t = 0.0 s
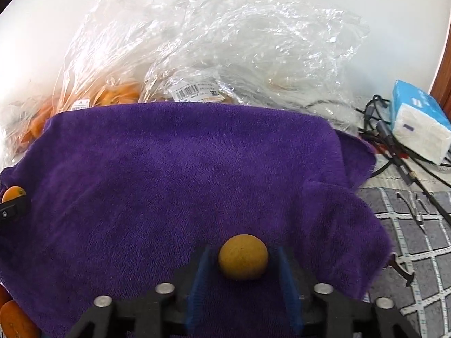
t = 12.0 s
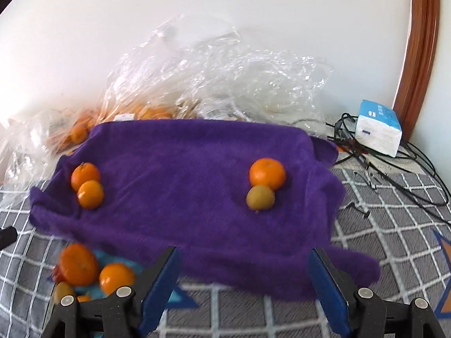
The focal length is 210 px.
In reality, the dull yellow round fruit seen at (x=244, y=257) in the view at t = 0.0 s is 2.8 centimetres wide.
